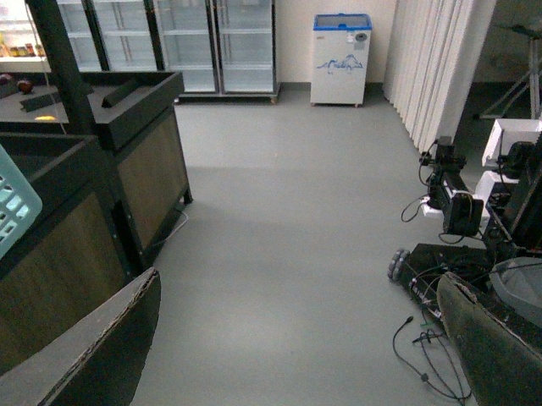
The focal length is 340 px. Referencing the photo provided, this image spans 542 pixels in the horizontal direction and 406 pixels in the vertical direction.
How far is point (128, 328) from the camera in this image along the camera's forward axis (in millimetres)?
80

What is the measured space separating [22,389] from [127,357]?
2.4cm

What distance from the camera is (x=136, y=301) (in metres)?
0.083

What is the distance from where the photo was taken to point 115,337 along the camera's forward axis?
0.246 ft

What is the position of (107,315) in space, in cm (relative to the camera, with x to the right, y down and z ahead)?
(-3.7, 2.5, 7.6)

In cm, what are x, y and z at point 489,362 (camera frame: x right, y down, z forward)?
(5.2, 3.7, 8.0)

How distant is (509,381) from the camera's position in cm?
7.4

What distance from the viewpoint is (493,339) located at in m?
0.078

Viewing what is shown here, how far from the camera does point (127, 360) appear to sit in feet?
0.265

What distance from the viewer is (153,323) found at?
9.4 centimetres

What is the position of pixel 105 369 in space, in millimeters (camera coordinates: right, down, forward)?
(-36, 35, 72)

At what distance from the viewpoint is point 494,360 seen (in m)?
0.078

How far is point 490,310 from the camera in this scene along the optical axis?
8.0cm
